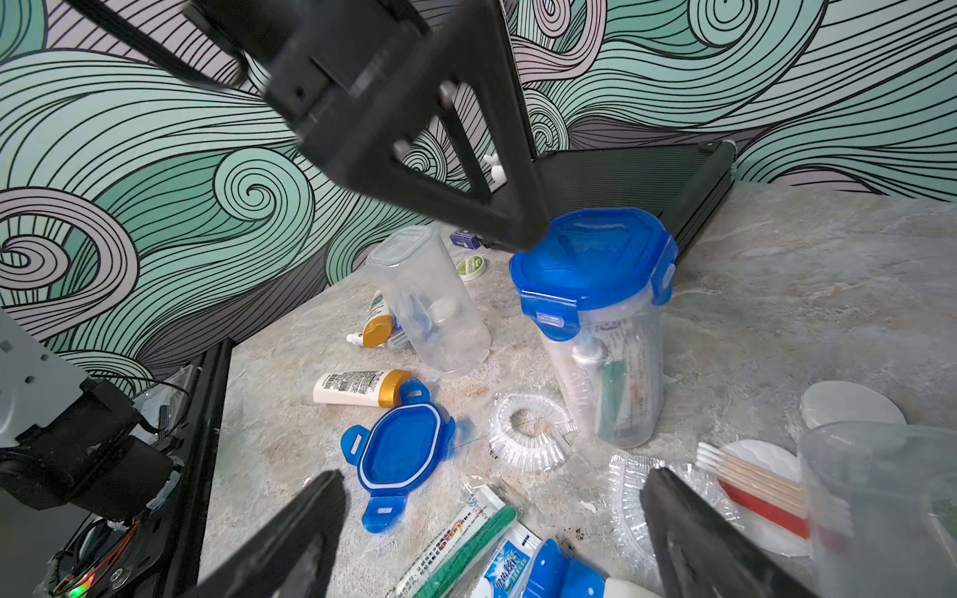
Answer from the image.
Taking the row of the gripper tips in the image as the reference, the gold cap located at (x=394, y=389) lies above it.
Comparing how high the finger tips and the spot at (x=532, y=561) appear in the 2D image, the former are higher.
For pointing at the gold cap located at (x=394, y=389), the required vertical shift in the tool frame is down.
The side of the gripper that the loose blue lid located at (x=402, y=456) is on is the left.
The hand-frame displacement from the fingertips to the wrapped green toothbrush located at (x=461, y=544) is 2.0 cm to the left, 16.3 cm down and 7.5 cm forward.
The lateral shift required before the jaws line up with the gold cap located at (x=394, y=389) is 9.9 cm to the left.
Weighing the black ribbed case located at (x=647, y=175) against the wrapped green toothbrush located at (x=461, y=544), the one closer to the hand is the wrapped green toothbrush.
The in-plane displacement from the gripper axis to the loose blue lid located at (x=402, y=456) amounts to 7.9 cm to the left and 17.0 cm down.
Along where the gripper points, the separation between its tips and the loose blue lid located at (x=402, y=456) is 14.9 cm.
